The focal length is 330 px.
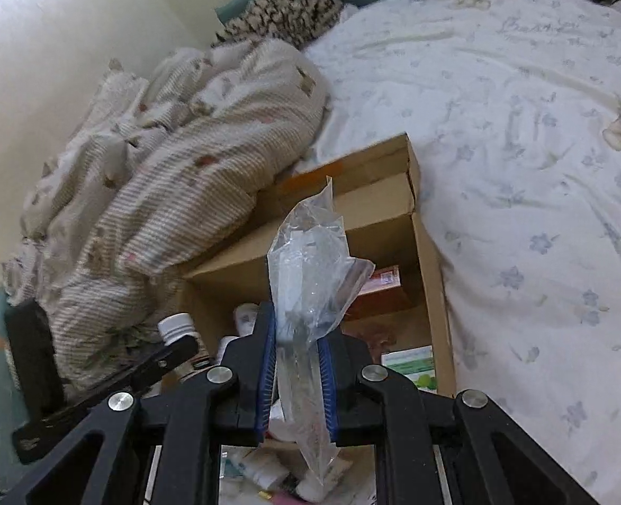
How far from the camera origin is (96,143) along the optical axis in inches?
19.64

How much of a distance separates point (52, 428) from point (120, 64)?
1597mm

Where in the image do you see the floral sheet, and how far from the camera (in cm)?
(559, 191), 27.1 cm

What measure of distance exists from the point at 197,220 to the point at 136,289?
13.3cm

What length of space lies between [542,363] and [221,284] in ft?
1.162

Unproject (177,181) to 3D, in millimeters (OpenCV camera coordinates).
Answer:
(-177, -93, 403)

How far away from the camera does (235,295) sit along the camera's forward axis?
1.311 feet

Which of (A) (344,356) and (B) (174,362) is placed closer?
(A) (344,356)

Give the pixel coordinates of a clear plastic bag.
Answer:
[311, 275]

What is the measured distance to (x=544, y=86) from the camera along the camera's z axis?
0.336 metres

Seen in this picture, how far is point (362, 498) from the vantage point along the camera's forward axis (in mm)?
239

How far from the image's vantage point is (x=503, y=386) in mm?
232

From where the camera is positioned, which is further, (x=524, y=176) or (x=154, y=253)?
(x=154, y=253)

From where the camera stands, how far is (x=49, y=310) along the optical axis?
18.10 inches

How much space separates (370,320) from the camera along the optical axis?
338 millimetres

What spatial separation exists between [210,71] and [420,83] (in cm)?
51.5

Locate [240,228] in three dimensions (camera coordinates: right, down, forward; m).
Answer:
(-0.105, -0.036, 0.478)

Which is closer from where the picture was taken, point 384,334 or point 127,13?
point 384,334

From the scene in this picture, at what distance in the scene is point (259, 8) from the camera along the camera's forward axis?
2.749ft
